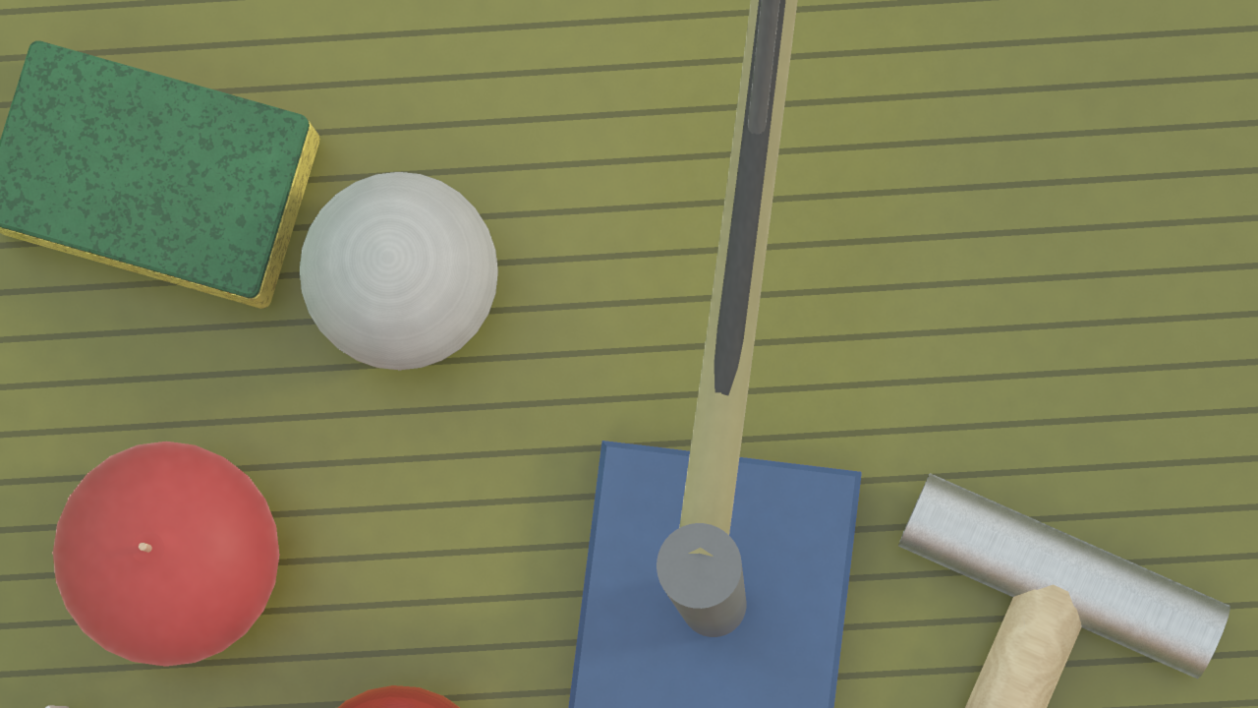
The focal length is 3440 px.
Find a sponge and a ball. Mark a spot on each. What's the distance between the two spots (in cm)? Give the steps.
Sponge: at (152, 173), depth ≈ 116.9 cm
Ball: at (398, 270), depth ≈ 112.9 cm
Offset in the image plane ≈ 9.3 cm
Depth offset = 116.9 − 112.9 = 4.0 cm
Total distance = √(offset in the image plane² + depth offset²) = √(9.3² + 4.0²) = 10.1 cm
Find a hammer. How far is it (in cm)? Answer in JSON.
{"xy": [1056, 595], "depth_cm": 115.0}
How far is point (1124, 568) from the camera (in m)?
1.154
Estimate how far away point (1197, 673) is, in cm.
115.2
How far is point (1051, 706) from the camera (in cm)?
117.1
